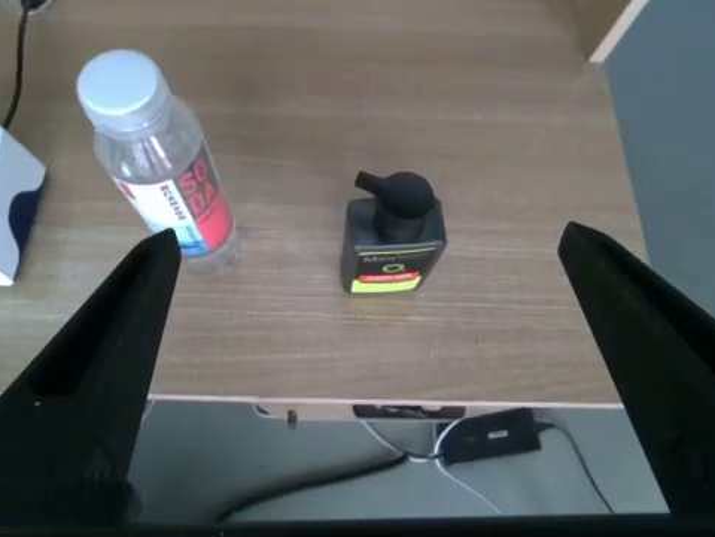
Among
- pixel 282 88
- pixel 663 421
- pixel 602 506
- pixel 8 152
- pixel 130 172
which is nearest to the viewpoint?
pixel 663 421

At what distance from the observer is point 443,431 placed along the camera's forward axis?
3.416 ft

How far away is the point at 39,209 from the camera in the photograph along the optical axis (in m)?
0.389

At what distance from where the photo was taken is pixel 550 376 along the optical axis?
390mm

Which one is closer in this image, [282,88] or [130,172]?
[130,172]

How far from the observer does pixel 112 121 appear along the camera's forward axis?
21.4 centimetres

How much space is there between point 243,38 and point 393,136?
175 millimetres

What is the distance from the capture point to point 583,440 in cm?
107.5

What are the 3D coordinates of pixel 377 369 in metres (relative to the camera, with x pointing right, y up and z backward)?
(0.015, -0.079, -0.380)

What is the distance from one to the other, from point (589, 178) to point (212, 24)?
1.249 ft

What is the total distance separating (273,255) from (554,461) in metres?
0.921

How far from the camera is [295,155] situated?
1.400ft

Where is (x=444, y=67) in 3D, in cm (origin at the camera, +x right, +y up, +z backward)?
(8.3, 19.3, -47.0)

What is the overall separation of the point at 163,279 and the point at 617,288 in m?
0.095

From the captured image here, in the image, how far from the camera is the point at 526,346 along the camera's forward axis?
39.6cm

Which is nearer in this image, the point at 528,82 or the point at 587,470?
the point at 528,82

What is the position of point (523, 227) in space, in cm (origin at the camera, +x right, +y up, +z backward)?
(14.3, 3.5, -42.7)

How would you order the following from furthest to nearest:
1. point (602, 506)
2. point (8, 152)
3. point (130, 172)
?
point (602, 506), point (8, 152), point (130, 172)

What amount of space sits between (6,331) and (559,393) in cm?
43.3

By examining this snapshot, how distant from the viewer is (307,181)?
42.1 cm

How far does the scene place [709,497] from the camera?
76 millimetres

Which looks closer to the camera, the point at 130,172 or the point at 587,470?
the point at 130,172

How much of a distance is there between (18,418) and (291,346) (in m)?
0.313
